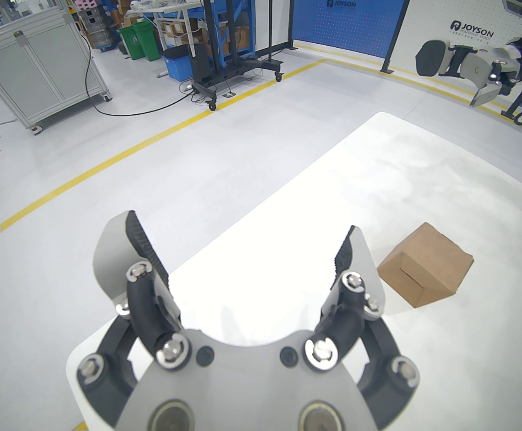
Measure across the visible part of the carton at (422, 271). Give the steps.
Physical span ≈ 11.0 cm
Opposite edges: (401, 296), (451, 240)
Span in the image = sqrt((451 - 401)^2 + (296 - 240)^2) = 75 px
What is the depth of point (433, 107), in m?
1.81
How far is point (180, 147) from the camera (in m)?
1.60
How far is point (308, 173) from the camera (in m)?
0.47
